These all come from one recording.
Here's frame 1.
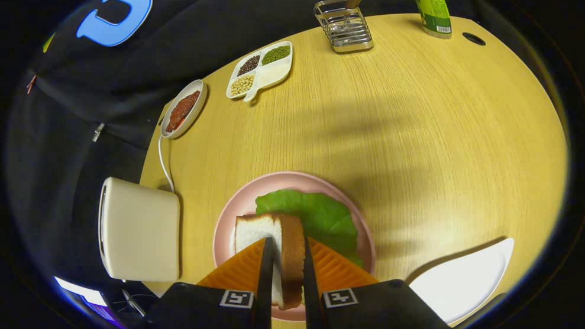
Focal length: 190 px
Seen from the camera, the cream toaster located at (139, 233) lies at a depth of 22.6 cm.
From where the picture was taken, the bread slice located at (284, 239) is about 12.8 cm away.
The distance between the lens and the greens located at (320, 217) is 18.2 cm.
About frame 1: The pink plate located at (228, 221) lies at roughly 23.5 cm from the camera.
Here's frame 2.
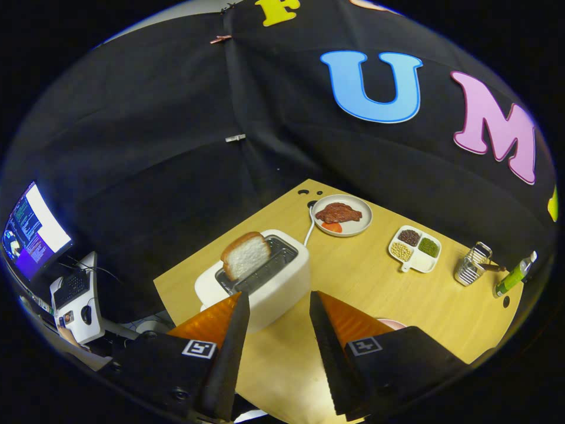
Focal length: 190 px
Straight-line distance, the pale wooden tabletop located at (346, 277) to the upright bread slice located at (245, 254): 28.2 cm.
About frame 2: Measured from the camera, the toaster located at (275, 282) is 28.2 cm away.
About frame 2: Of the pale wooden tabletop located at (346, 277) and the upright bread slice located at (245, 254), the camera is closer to the upright bread slice.
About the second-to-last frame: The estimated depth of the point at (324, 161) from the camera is 22.9 cm.
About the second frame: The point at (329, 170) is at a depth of 78.8 cm.
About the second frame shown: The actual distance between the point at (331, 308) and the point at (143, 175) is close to 80.6 cm.
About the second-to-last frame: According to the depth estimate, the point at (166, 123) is 49.6 cm from the camera.
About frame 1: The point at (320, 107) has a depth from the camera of 26.0 cm.
